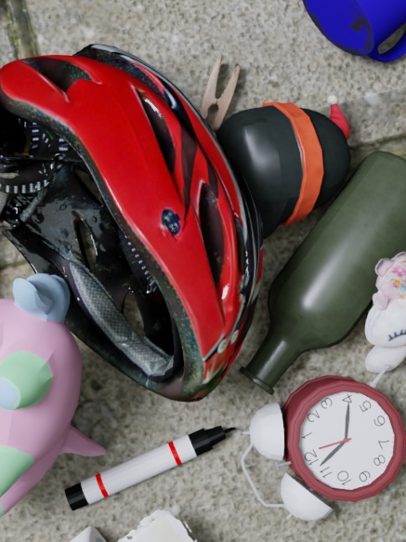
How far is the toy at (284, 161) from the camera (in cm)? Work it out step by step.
Endpoints: (252, 108), (303, 218)
Real span ≈ 9.6 cm
Apparent span = √((303 - 252)² + (218 - 108)²) = 121 px
Focal length ≈ 850 px
Depth = focal length · real span / apparent span = 850 · 9.6 / 121 = 67.4 cm
